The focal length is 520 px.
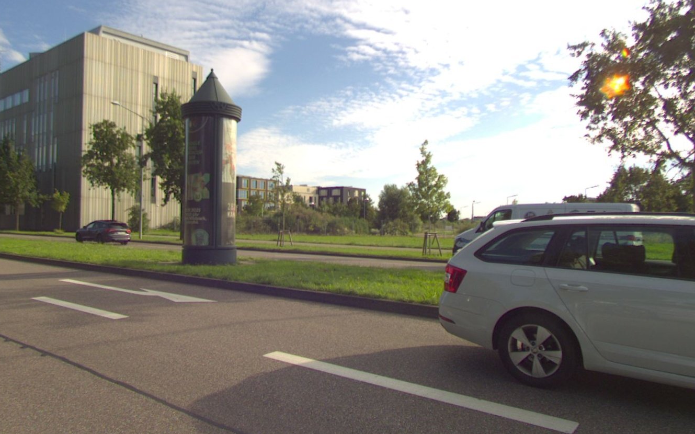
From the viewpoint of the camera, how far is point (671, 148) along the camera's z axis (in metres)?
19.8

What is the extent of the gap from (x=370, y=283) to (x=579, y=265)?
16.6ft

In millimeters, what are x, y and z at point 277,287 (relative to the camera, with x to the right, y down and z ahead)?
(-1308, 1269, 9600)

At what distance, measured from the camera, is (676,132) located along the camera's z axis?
20.2 meters

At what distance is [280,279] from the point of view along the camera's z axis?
10462mm

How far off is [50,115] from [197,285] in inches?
2606

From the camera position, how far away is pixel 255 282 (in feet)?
33.4

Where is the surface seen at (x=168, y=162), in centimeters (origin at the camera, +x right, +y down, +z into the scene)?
(-1191, -347, 3353)

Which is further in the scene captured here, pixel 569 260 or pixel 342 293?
pixel 342 293

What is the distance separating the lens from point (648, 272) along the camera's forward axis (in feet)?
13.9

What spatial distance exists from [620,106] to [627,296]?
63.2 ft

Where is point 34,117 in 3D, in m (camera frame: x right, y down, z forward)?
(-43.00, -13.22, 67.30)

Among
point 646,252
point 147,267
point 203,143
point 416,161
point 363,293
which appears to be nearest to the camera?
point 646,252

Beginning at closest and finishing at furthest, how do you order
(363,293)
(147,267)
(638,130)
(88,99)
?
(363,293) → (147,267) → (638,130) → (88,99)

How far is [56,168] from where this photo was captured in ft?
206

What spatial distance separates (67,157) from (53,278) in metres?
57.2

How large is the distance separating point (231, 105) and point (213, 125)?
770 mm

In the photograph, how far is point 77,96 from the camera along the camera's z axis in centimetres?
6002

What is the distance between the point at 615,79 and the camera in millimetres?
21586

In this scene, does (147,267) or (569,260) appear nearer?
(569,260)

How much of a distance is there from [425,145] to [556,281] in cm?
2075

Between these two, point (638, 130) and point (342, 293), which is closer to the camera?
point (342, 293)

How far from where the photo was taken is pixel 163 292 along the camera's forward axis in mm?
9864
